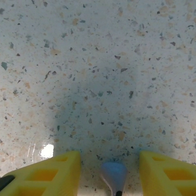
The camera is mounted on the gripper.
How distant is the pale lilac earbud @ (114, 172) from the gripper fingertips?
Looks like 8 mm.
